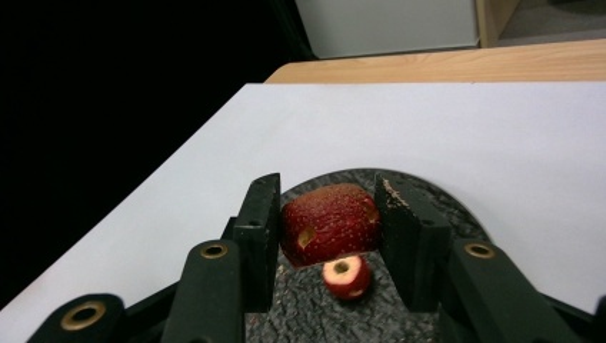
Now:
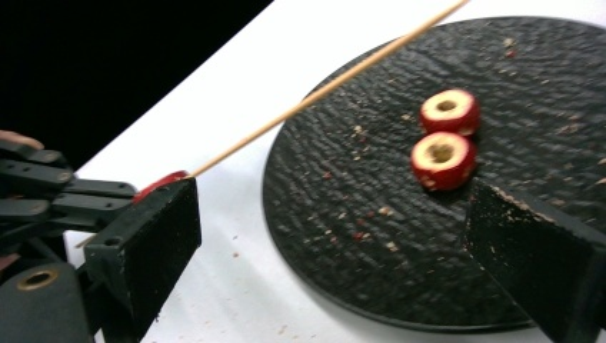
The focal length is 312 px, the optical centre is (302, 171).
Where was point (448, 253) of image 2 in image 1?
out of view
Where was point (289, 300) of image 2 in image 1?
out of view
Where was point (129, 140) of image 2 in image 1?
[82, 250]
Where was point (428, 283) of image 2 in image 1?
out of view
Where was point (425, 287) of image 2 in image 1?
out of view
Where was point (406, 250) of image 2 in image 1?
out of view
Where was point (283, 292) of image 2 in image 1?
out of view
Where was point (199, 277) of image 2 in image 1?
out of view
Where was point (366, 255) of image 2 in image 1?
out of view
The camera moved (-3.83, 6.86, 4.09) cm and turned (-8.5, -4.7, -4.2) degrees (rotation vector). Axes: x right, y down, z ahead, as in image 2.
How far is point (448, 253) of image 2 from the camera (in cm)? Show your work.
Match in image 1: out of view, so can't triangulate
Depth by eye ≈ 13.7 cm
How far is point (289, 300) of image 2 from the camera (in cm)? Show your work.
Match in image 1: out of view, so can't triangulate
Depth by eye ≈ 17.3 cm
